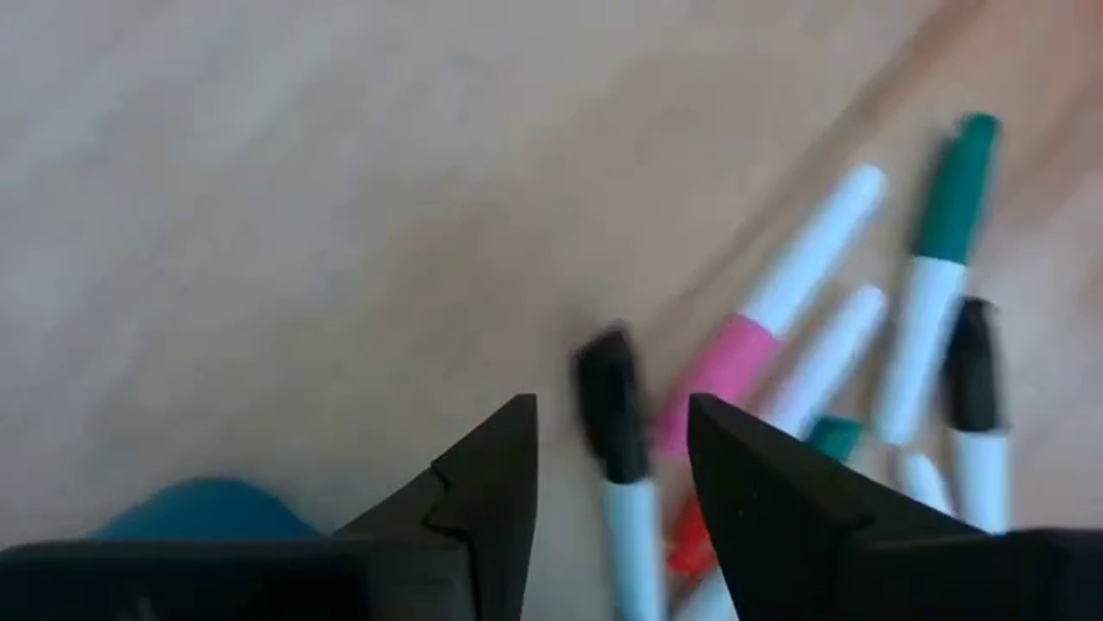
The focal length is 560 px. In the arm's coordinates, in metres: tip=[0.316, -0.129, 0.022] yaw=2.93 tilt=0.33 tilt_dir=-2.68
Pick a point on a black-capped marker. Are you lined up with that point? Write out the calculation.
Black-capped marker: at (624, 475)
Going straight down, the gripper lands at: (570, 381)
Gap right in the image ≈ 0.013 m
Gap up in the image ≈ -0.023 m
Image right, in the arm's axes = (cos(yaw), sin(yaw)) = (cos(2.93), sin(2.93)) = (-0.978, 0.210)
Image up, in the arm's axes = (-sin(yaw), cos(yaw)) = (-0.210, -0.978)
Move = gap right * image right + gap up * image up = 0.013 * (-0.978, 0.210) + (-0.023) * (-0.210, -0.978) = (-0.008, 0.025) m
Goal = tip + move = (0.316, -0.129) + (-0.008, 0.025) = (0.308, -0.104) m
Length of the move = sqrt((-0.008)^2 + 0.025^2) = 0.026 m
Lined up (within 0.02 m)? 0.026 >= 0.02, so no
